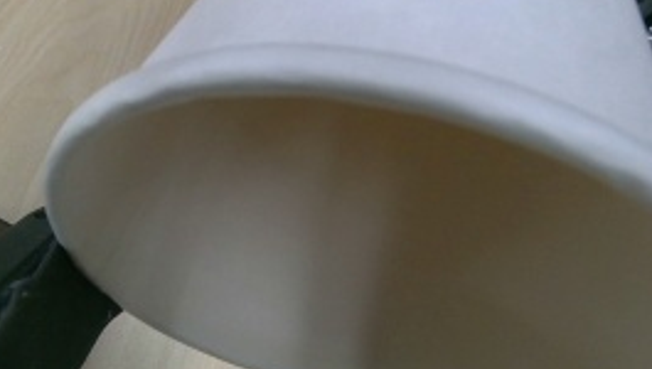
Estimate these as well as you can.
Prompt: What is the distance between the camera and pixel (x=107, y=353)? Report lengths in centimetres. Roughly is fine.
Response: 20

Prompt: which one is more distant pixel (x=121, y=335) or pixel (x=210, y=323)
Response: pixel (x=121, y=335)

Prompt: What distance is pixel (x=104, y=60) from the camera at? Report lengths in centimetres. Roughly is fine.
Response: 26

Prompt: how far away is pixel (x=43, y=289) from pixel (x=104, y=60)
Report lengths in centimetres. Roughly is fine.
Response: 22

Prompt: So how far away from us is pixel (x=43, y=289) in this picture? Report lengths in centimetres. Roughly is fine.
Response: 7

